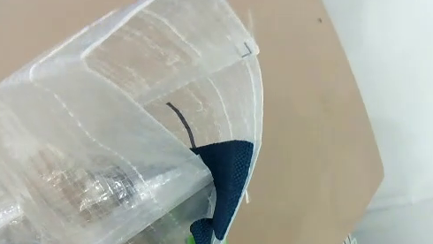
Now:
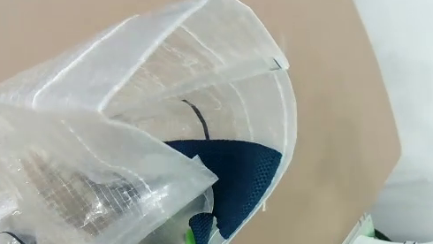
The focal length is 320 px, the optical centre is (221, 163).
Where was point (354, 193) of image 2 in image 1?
[339, 214]
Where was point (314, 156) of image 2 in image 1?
[299, 179]
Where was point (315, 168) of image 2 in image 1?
[301, 190]
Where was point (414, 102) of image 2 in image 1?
[396, 126]
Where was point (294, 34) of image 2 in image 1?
[278, 61]
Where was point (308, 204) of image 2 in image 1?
[295, 225]
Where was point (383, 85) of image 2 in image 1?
[364, 109]
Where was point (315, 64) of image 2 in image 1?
[298, 90]
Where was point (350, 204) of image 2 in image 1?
[335, 225]
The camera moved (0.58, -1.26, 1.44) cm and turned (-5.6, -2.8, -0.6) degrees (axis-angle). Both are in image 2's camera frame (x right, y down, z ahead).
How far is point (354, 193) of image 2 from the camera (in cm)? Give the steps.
Same point in image 1: (339, 214)
Lens distortion: too large to triangulate
Estimated depth ≈ 59.1 cm
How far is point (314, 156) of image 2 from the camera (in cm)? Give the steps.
Same point in image 1: (299, 179)
Lens distortion: small
With the camera's turn undone = (299, 179) rotated by (5.6, 2.8, 0.6) degrees = (316, 149)
Shift in y = 149 - 156 = -7 px, too small to triangulate
Estimated depth ≈ 51.1 cm
